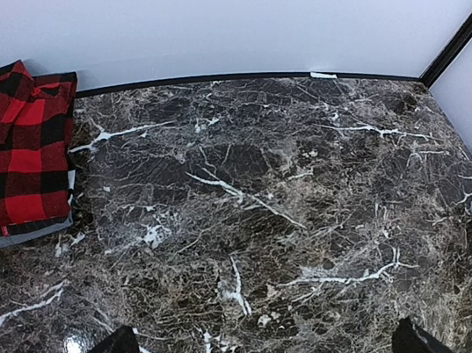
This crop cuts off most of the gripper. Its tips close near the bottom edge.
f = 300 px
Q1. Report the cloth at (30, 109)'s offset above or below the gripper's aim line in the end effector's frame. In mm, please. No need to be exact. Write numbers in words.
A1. Up by fifty-five millimetres.

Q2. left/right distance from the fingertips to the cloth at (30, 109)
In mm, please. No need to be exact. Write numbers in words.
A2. Left by two hundred eighty-two millimetres.

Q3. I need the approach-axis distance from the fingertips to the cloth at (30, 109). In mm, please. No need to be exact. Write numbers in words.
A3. Two hundred thirty-three millimetres.

